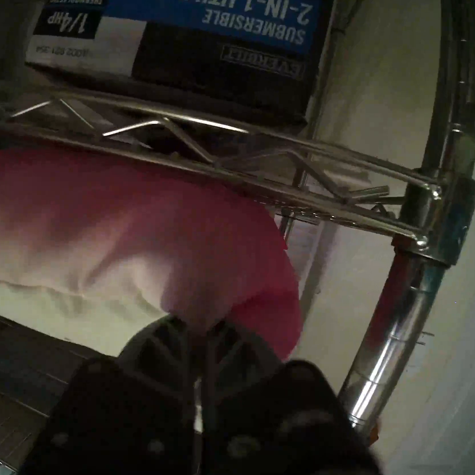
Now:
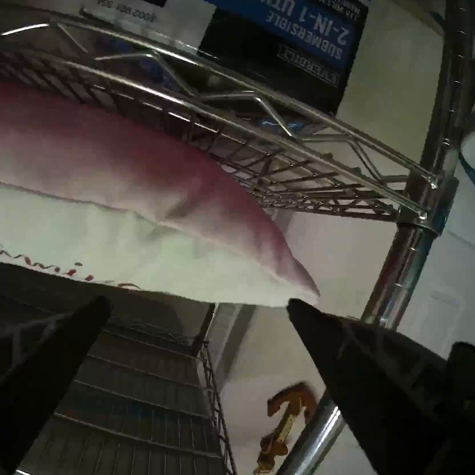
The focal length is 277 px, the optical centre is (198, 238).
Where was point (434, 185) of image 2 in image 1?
[436, 194]
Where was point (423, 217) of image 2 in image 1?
[423, 242]
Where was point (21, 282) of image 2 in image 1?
hidden
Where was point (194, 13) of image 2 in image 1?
[124, 36]
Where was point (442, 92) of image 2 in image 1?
[446, 58]
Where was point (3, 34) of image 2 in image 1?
out of view
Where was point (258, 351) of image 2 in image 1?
hidden
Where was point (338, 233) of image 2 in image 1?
hidden
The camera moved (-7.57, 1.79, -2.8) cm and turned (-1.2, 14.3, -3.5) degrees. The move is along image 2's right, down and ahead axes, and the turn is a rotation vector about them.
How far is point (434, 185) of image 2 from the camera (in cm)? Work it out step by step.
In image 1: (436, 194)
Lens distortion: too large to triangulate
Depth by eye ≈ 16.0 cm
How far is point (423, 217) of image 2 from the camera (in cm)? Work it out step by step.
In image 1: (423, 242)
Lens distortion: too large to triangulate
Depth by eye ≈ 16.3 cm
